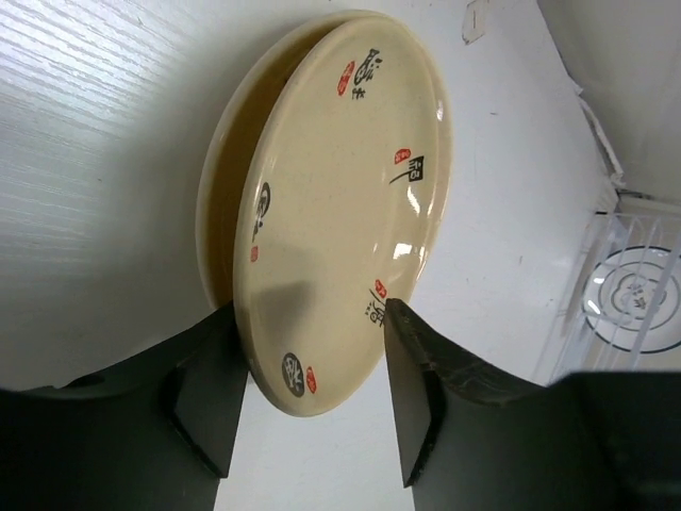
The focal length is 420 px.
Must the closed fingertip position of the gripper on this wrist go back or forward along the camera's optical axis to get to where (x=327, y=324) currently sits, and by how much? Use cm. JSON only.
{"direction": "forward", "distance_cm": 3.4}

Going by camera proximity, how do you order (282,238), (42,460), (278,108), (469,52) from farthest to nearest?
(469,52) → (282,238) → (278,108) → (42,460)

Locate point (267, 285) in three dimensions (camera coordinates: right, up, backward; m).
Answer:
(-0.024, -0.010, -0.152)

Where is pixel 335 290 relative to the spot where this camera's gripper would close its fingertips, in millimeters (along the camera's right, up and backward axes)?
(7, 3, -39)

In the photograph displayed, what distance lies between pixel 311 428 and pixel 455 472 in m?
0.182

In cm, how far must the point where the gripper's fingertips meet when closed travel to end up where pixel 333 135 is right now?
6.7

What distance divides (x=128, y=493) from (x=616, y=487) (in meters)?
0.070

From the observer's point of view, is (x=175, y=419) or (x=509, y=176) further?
(x=509, y=176)

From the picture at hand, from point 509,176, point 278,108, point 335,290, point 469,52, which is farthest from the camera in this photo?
point 509,176

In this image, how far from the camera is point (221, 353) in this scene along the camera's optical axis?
112 mm

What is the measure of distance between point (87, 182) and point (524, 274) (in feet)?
1.442

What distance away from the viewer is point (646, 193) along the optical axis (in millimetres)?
778

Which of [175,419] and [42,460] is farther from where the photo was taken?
[175,419]

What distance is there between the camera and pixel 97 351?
0.131m

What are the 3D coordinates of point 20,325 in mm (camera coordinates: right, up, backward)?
(-85, -18, -113)

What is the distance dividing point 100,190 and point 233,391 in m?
0.070

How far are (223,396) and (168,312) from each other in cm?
4.6

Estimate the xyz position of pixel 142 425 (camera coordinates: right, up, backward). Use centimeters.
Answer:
(-3.1, -2.7, -6.8)

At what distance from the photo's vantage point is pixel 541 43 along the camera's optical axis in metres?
0.306

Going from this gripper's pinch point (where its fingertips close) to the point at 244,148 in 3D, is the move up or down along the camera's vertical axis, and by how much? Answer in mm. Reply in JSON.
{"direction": "up", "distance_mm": 50}

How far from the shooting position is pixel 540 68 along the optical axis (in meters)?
0.319

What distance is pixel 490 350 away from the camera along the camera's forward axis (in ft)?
1.467

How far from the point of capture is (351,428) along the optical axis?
271mm

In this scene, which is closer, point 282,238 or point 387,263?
point 282,238

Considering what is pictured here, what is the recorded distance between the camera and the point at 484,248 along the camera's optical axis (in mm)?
347

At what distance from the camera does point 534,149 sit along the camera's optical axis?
363mm

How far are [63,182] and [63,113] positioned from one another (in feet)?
0.058
